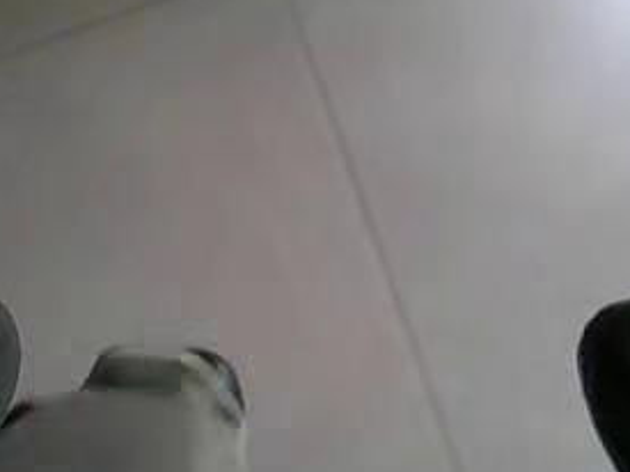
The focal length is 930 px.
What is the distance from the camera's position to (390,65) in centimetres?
63.8

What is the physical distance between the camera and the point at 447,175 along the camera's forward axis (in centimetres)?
64.1

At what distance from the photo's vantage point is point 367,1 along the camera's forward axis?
25.07 inches

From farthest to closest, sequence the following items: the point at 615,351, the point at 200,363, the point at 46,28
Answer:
the point at 46,28
the point at 200,363
the point at 615,351

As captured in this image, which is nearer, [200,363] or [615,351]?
[615,351]

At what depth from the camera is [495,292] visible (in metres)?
0.644

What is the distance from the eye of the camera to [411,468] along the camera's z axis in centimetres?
64.0

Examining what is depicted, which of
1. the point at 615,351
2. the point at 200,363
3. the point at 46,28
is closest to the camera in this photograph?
the point at 615,351

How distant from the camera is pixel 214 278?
2.060ft

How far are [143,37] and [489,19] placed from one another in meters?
0.237

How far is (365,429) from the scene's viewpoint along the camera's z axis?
0.637 meters

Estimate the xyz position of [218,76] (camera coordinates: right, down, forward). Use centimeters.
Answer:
(-6.7, -10.9, 62.9)

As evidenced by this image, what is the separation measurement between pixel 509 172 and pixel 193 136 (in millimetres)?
218

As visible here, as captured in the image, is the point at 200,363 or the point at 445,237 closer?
the point at 200,363

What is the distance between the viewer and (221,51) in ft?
2.063

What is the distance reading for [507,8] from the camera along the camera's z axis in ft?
2.115

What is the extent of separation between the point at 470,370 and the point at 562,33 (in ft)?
0.784

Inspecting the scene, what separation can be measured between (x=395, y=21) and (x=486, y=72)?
0.071m

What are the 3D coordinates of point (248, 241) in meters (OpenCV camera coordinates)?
(-0.047, 0.004, 0.630)

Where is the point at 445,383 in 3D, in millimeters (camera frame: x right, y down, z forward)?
(88, 101, 642)

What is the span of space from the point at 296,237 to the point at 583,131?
0.208 metres

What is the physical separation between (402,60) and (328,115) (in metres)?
0.063
